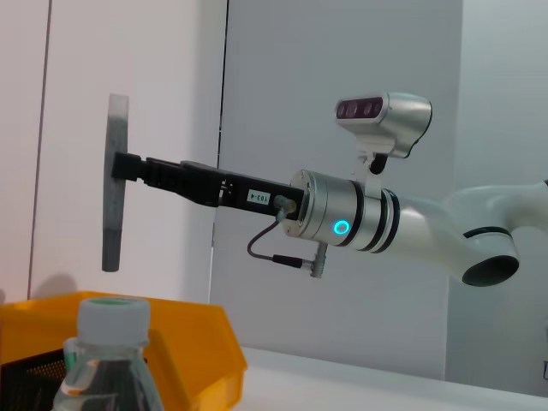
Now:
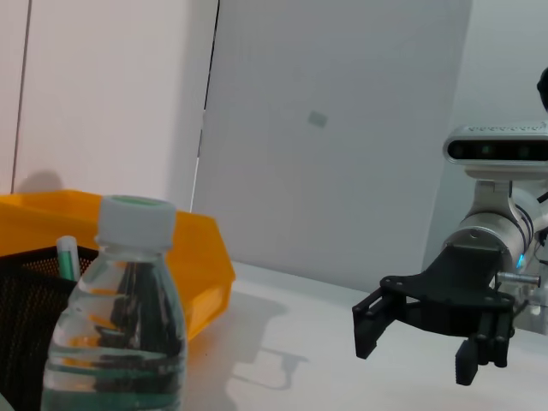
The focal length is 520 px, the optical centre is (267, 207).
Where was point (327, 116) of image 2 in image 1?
hidden
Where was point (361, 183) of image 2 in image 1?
[373, 259]
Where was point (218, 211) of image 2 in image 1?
[235, 298]
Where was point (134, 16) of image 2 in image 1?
[141, 124]
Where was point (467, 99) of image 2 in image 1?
[480, 165]
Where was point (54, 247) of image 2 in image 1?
[61, 350]
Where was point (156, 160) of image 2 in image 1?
[169, 253]
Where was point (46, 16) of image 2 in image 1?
[57, 133]
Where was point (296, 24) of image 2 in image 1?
[294, 115]
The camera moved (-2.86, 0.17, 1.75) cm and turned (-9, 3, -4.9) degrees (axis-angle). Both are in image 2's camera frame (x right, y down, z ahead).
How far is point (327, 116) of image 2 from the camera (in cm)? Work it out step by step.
Same point in image 1: hidden, so can't triangulate
Estimated depth ≈ 86.4 cm
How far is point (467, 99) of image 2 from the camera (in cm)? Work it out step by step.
Same point in image 1: (480, 165)
Lens distortion: small
With the camera's turn undone = (480, 165) rotated by (9, -3, 4.9) degrees = (459, 100)
Parallax in x = 459 − 467 = -8 px, too small to triangulate
Estimated depth ≈ 244.2 cm
